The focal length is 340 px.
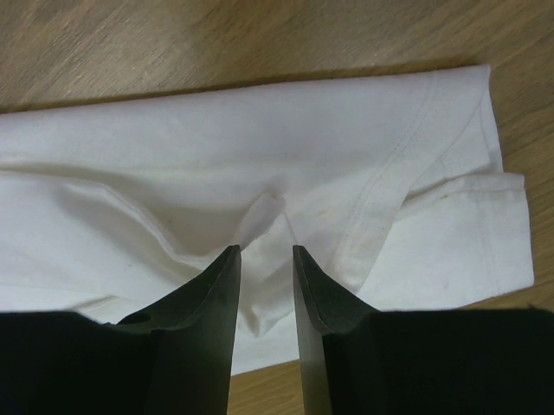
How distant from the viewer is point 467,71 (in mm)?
143

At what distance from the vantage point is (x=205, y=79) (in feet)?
0.47

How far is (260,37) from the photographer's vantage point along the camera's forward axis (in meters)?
0.14

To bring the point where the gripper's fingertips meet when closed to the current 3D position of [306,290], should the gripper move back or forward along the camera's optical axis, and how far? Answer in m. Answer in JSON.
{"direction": "back", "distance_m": 0.054}

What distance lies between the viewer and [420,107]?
14.9cm

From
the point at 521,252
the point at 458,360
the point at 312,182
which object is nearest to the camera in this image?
the point at 458,360

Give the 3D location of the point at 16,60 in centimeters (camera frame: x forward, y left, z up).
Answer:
(13.5, 10.5, 6.0)

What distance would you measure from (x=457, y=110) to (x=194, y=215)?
13.7 centimetres

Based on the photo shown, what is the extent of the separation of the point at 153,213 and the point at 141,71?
0.07 metres

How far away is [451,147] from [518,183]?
0.143 feet

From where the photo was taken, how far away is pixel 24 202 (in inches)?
6.45

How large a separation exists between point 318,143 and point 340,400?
0.12 metres

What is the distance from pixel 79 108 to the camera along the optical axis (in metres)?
0.14

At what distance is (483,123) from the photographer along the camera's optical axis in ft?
0.52

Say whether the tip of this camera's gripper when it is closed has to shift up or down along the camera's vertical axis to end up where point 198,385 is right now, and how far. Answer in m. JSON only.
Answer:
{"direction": "down", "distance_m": 0.019}

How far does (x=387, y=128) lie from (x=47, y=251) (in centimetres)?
18.6

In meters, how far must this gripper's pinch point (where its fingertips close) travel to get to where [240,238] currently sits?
0.04

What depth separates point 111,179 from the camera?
0.543 ft

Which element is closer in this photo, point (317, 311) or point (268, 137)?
point (317, 311)

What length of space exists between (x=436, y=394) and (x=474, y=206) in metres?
0.18

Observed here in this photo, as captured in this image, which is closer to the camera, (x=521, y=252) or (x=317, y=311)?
(x=317, y=311)

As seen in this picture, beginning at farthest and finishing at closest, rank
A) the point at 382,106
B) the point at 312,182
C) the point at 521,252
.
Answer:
the point at 521,252, the point at 312,182, the point at 382,106

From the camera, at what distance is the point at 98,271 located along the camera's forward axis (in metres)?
0.19

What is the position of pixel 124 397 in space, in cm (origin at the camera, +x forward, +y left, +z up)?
(4.8, 2.2, -2.7)

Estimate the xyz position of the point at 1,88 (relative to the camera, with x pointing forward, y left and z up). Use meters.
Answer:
(0.140, 0.116, 0.050)

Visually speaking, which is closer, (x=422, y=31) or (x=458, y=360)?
(x=458, y=360)

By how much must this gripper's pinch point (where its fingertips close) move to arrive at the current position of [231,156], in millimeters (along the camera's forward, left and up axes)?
(13, 17, 45)
